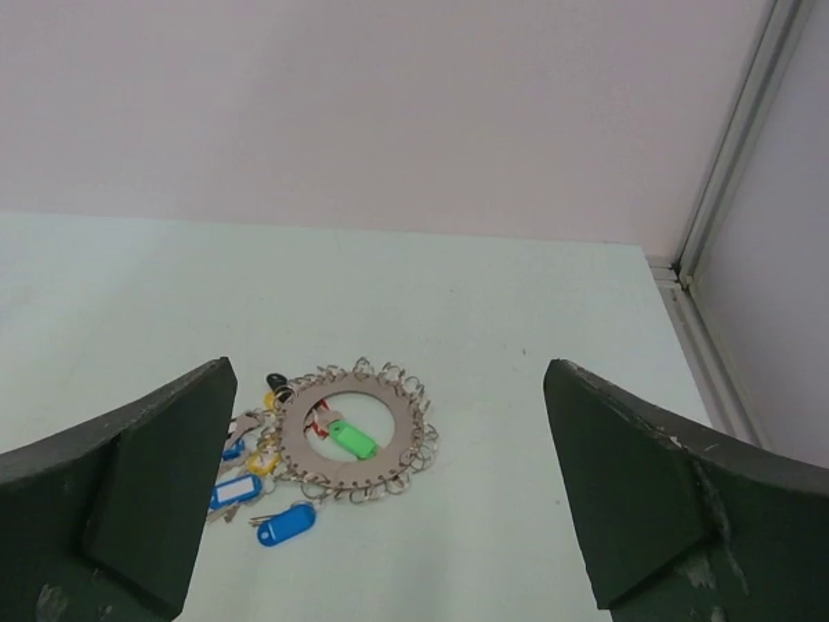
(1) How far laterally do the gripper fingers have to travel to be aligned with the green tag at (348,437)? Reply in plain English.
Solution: The side offset from the fingertips to the green tag at (348,437) works out to 3.9 cm left.
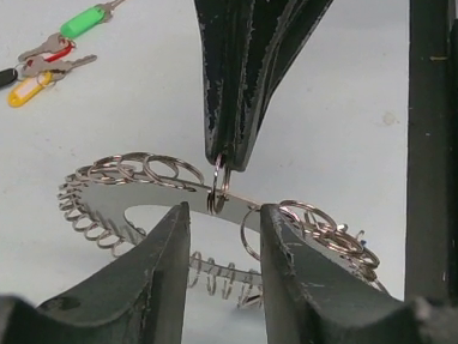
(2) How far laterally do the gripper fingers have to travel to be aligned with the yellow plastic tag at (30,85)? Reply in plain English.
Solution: The side offset from the fingertips to the yellow plastic tag at (30,85) works out to 18.8 cm left.
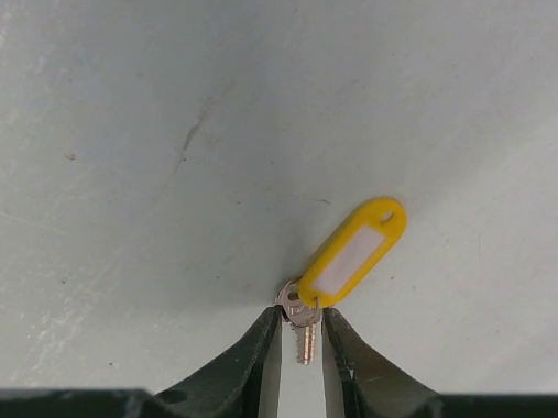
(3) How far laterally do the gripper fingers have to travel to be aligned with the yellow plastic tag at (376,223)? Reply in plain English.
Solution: The side offset from the fingertips to the yellow plastic tag at (376,223) works out to 2.5 cm right.
